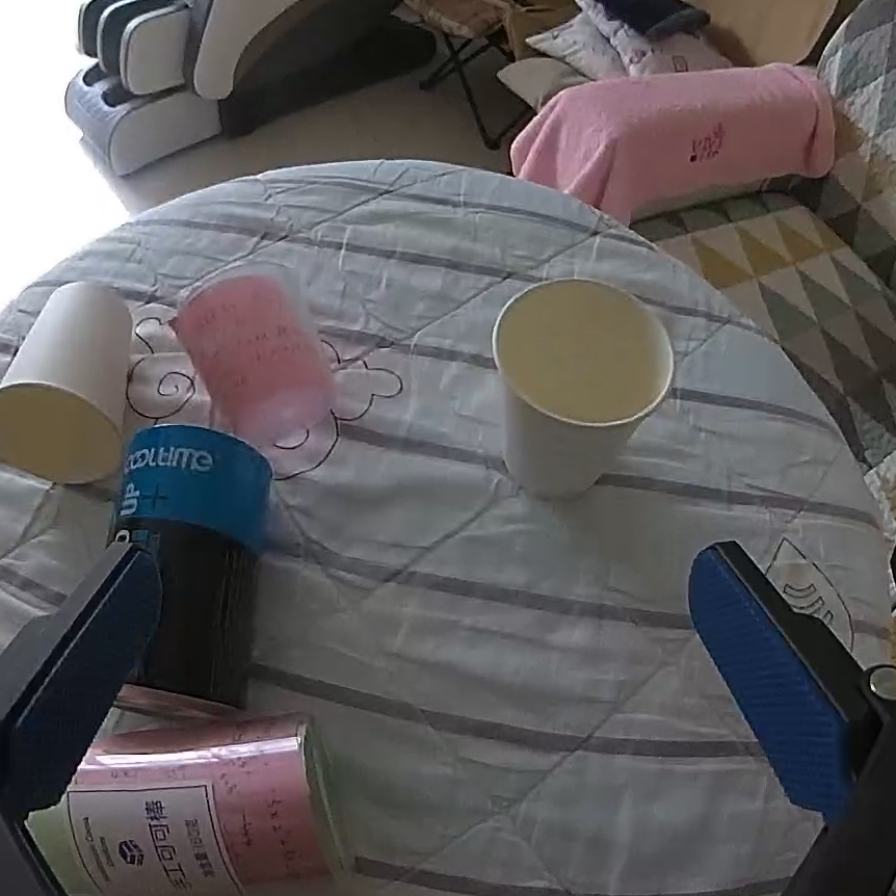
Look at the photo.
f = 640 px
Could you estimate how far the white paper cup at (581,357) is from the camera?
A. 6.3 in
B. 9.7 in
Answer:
B
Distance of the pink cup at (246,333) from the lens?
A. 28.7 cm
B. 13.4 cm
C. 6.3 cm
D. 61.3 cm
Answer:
A
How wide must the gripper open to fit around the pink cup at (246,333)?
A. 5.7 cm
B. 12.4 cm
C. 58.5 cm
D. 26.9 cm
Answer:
A
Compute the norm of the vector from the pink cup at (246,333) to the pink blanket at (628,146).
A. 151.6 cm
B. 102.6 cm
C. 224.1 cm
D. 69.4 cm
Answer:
D
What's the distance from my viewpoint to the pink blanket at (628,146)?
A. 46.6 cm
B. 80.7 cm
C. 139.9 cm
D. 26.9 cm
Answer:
B
